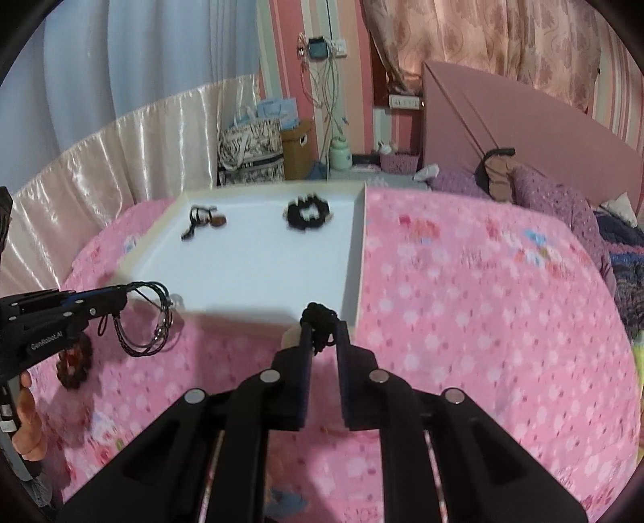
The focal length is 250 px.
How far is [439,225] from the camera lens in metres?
0.307

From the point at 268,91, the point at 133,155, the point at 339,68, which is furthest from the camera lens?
the point at 268,91

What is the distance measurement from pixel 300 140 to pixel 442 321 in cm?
104.1

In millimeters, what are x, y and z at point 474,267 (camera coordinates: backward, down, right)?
(-250, 4, 176)

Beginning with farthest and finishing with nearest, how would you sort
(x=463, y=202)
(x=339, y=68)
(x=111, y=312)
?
(x=339, y=68)
(x=463, y=202)
(x=111, y=312)

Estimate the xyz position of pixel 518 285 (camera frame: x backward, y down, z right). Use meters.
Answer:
(-0.219, 0.024, 0.224)

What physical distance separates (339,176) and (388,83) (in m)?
0.540

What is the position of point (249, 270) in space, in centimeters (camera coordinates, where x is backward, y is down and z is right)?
(-29.2, 0.7, -8.9)

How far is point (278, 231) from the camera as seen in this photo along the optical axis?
339 millimetres

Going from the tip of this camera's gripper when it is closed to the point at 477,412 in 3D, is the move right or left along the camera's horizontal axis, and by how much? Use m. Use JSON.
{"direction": "right", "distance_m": 0.043}

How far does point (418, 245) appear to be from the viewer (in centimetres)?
28.9

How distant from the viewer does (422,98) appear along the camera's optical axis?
2.922ft

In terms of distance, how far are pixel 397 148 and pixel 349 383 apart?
1.232 m

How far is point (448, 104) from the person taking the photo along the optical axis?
0.827m

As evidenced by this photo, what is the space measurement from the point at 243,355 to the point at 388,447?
195 millimetres

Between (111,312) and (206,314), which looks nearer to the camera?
(111,312)

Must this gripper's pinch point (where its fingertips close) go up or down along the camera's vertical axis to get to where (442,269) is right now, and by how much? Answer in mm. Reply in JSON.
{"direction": "up", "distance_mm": 30}

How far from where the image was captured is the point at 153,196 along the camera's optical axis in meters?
0.612

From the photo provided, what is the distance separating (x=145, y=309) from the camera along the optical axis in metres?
0.257

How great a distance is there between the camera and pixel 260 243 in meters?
0.325

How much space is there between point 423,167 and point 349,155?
36.9 centimetres

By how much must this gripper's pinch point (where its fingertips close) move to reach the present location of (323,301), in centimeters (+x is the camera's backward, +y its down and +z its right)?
(-12.1, 0.1, 0.0)

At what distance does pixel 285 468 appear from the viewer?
13.9cm

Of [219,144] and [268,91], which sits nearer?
[219,144]

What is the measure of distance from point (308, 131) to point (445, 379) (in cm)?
120.9

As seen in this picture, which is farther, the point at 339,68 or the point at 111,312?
the point at 339,68

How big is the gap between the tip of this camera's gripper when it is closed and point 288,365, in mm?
50
